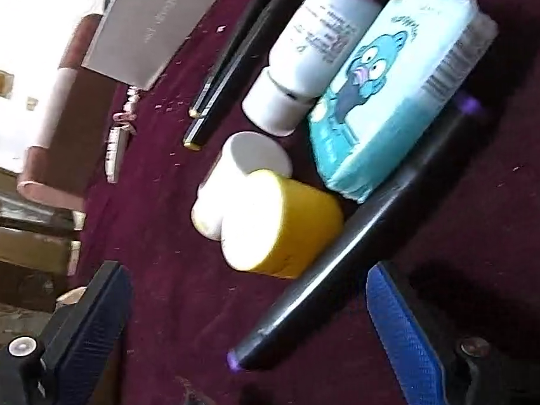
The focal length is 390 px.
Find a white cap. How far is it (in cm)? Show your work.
Pixel: (271, 106)
Edge pixels: (250, 88), (300, 121)
Apparent size = √((300 - 250)² + (121 - 88)²) = 60 px
Real size ≈ 3.1 cm
Depth = focal length × real size / apparent size = 390 × 3.1 / 60 = 20.1 cm
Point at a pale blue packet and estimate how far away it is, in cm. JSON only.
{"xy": [430, 35], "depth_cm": 10.8}
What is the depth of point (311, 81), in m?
0.18
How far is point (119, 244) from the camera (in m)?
0.45
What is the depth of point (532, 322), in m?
0.08
